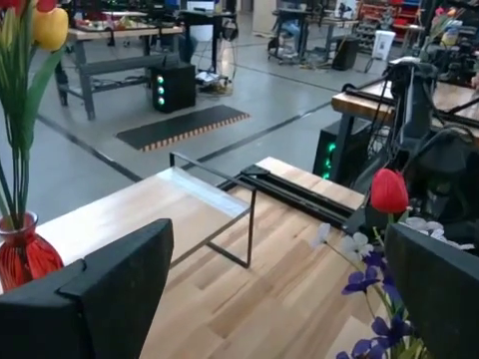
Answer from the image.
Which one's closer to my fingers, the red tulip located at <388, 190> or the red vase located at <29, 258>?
the red tulip

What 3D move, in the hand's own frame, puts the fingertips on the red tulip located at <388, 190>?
right by 12.6 cm, down by 6.6 cm, forward by 21.1 cm

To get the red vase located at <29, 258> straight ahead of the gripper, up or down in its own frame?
down

